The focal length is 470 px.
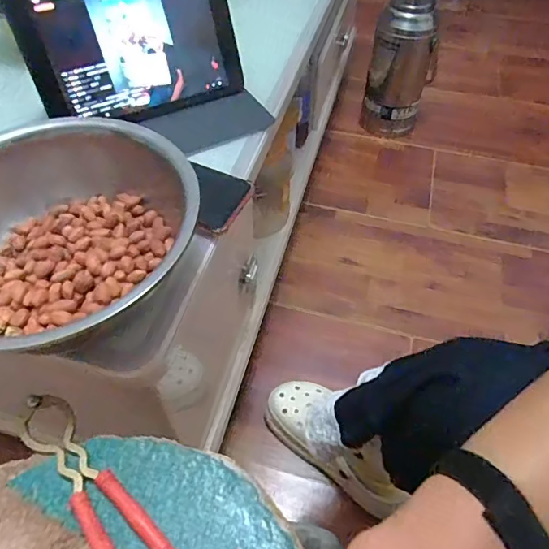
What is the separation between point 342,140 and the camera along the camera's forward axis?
129.2cm

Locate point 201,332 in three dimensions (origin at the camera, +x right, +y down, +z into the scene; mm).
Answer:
(-140, 108, 894)

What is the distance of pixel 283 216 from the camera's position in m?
0.871

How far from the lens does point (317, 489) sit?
2.446 feet

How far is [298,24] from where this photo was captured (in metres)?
1.034

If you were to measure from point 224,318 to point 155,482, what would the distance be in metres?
0.549

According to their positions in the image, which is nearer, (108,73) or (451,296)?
(108,73)

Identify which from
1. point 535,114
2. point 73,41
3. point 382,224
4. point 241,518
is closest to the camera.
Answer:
point 241,518

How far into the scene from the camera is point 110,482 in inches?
12.77

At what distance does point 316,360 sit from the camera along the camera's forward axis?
87.4 centimetres

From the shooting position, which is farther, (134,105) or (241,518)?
(134,105)

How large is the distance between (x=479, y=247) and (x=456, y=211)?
4.66 inches

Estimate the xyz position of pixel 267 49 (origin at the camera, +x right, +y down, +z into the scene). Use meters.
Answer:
(-0.017, -0.554, 1.103)

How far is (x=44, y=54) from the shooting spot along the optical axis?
484 millimetres

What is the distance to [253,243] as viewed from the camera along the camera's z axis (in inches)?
34.36

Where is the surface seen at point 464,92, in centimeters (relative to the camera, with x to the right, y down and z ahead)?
(59.6, -57.0, 142.1)

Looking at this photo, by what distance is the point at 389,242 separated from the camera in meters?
1.057

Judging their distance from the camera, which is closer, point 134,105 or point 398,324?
point 134,105

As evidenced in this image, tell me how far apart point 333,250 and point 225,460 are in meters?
0.736

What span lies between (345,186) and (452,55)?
75.0 cm

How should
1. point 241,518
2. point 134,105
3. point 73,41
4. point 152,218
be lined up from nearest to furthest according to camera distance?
point 241,518
point 152,218
point 73,41
point 134,105

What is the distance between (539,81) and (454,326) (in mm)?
1032

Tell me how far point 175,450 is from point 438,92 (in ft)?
4.534
